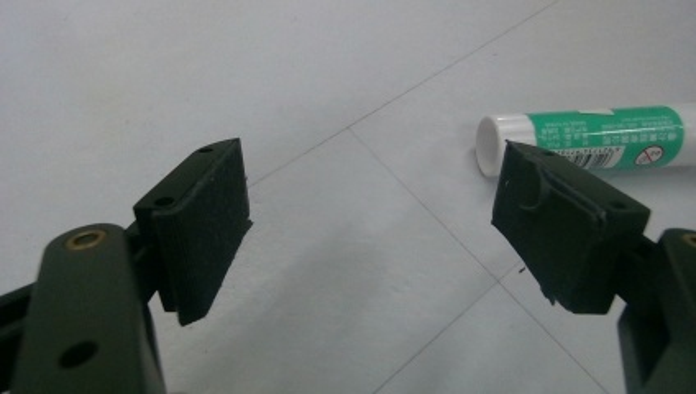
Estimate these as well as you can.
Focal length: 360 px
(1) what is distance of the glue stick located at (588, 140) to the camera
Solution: 13.5 centimetres
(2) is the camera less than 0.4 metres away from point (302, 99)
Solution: yes
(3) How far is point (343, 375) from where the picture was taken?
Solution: 11.9 centimetres
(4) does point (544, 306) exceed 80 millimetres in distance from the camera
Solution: yes
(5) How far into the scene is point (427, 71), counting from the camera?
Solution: 18.8 centimetres
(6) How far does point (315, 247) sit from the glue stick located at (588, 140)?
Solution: 11.3 centimetres
